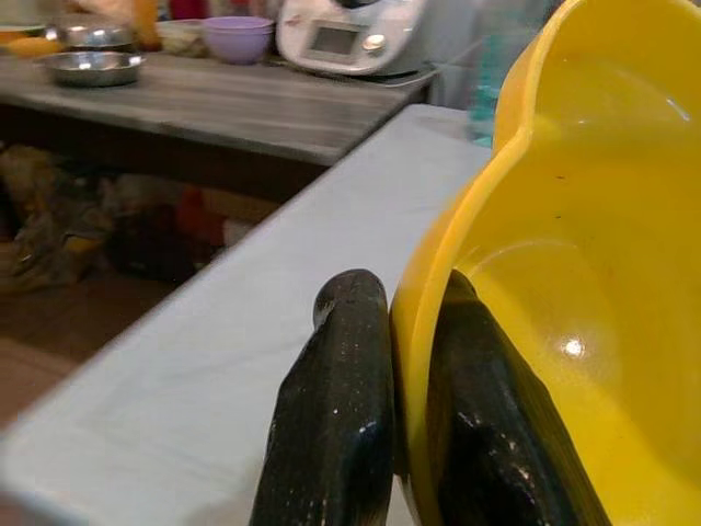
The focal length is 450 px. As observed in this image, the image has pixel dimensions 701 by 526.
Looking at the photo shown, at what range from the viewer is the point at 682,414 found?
13.0 cm

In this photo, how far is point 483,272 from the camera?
12.5 centimetres

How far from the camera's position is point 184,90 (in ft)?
2.437

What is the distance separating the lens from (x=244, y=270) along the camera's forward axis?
28.5 cm

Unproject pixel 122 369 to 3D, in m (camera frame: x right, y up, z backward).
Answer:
(-0.104, -0.052, -0.204)

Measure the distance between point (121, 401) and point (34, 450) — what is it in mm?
32

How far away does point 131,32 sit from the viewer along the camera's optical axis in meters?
0.936

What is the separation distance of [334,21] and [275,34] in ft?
0.571

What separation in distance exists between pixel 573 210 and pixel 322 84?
751 millimetres

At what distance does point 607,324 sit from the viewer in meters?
0.138

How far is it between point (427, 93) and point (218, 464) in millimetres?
1009

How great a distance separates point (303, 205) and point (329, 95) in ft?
1.446

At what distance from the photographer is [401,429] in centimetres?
6.4

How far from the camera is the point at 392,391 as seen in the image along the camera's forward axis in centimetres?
6.1

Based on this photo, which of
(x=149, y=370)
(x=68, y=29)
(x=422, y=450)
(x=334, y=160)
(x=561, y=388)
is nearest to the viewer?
(x=422, y=450)

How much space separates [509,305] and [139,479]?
14.2 cm

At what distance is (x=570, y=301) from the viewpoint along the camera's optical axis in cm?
13.6

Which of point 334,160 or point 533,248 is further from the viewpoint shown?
point 334,160

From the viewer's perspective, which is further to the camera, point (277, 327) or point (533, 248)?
point (277, 327)

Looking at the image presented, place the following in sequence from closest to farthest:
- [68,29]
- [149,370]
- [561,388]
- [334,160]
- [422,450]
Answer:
[422,450]
[561,388]
[149,370]
[334,160]
[68,29]

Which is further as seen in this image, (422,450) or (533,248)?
(533,248)

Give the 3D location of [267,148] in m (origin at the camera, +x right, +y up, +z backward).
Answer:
(-0.097, 0.129, -0.533)

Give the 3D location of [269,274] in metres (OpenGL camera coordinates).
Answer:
(-0.050, -0.012, -0.284)
